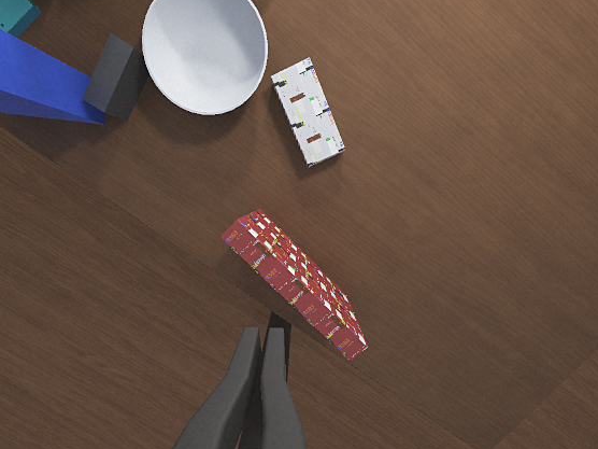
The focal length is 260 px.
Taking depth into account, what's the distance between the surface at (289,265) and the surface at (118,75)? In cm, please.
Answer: 33.2
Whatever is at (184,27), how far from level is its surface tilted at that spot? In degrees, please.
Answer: 37
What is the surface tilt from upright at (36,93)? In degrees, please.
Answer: 0
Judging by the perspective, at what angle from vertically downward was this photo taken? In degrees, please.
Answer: 8
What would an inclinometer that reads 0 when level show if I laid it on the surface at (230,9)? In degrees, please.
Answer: 47
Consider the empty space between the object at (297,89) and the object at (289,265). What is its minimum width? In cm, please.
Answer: 9.8
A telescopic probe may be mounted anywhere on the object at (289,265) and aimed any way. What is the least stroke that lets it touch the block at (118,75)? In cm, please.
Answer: 23.1
